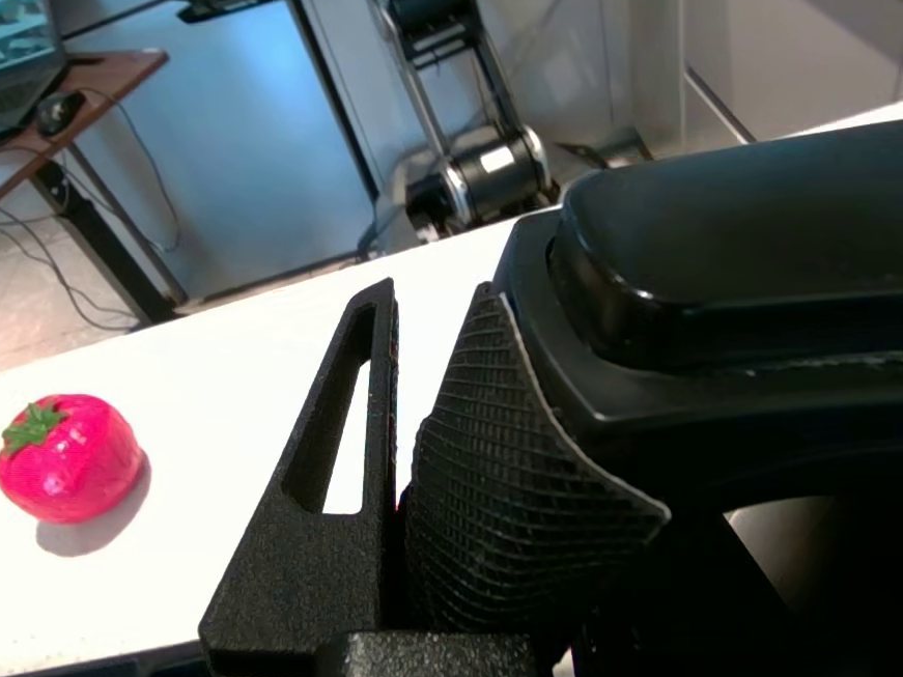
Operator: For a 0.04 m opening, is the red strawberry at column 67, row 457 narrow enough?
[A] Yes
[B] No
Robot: [B]
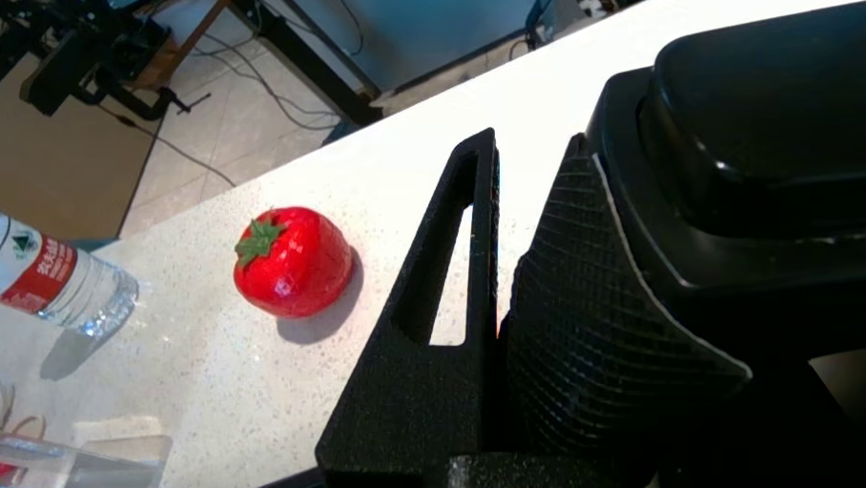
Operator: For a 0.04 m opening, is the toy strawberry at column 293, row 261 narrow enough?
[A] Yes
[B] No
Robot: [B]
